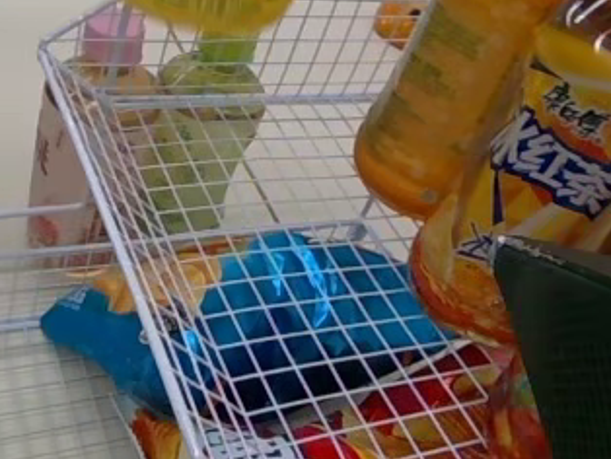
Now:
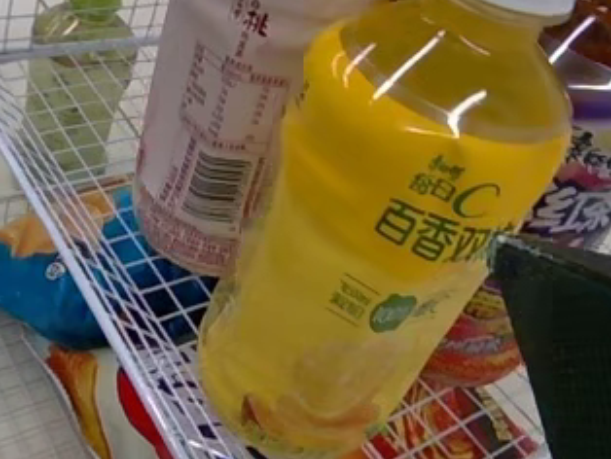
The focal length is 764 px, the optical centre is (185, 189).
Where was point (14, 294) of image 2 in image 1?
[106, 350]
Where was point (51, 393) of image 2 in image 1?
[133, 457]
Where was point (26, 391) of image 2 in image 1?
[108, 451]
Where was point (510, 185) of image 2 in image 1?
out of view
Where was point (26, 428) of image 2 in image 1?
out of view
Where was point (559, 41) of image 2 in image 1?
out of view
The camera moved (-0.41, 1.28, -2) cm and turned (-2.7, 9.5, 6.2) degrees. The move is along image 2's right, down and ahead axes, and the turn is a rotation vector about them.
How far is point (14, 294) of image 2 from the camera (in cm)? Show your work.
Same point in image 1: (106, 350)
Lens distortion: small
Without the rotation = (106, 350) rotated by (2.7, -9.5, -6.2) degrees = (-7, 332)
Parallax in y = 332 − 294 = 38 px
Pixels from centre = 332 − 189 = 143 px
Depth = (focal length × move down − pixels from centre × move ahead) ÷ parallax = (764 × 1.28 − 143 × (-2)) ÷ 38 = (977.92 − (-286)) ÷ 38 = 1263.92 ÷ 38 = 33.3 cm
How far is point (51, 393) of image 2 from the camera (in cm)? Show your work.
Same point in image 1: (133, 457)
Lens distortion: small
Without the rotation = (133, 457) rotated by (2.7, -9.5, -6.2) degrees = (33, 434)
Parallax in y = 434 − 393 = 41 px
Pixels from centre = 434 − 189 = 245 px
Depth = (focal length × move down − pixels from centre × move ahead) ÷ parallax = (764 × 1.28 − 245 × (-2)) ÷ 41 = (977.92 − (-490)) ÷ 41 = 1467.92 ÷ 41 = 35.8 cm
